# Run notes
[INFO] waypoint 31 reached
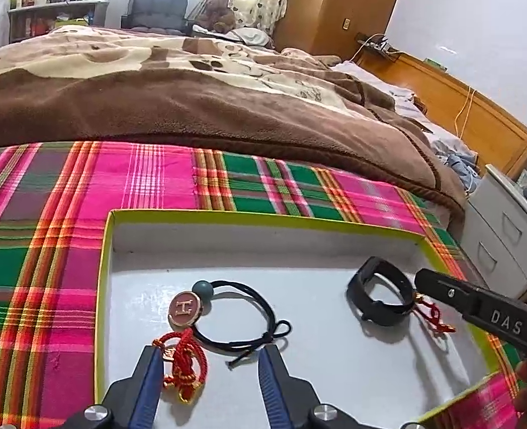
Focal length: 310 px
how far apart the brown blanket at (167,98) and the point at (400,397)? 64.5 centimeters
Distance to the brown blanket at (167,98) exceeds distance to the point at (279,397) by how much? 52.5 centimeters
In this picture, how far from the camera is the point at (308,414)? 7.2 centimeters
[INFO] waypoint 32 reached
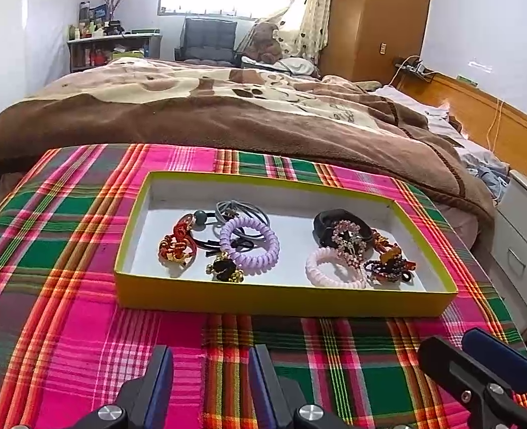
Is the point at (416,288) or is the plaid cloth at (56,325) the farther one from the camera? the point at (416,288)
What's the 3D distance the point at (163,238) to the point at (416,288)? 24.6 centimeters
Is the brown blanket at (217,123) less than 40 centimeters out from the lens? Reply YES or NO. NO
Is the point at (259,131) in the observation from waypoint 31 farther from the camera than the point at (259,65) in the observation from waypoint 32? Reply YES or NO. NO
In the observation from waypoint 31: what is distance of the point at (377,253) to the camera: 27.0 centimeters
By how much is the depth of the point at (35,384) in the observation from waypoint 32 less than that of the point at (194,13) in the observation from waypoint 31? 206.2 centimeters
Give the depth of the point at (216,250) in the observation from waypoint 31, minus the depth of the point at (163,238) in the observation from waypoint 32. -4.9 centimeters
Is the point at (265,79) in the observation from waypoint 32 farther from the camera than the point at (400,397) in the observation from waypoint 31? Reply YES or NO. YES
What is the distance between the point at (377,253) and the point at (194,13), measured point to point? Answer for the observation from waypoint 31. 267.7 centimeters
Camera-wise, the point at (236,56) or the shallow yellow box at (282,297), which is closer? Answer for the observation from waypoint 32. the shallow yellow box at (282,297)
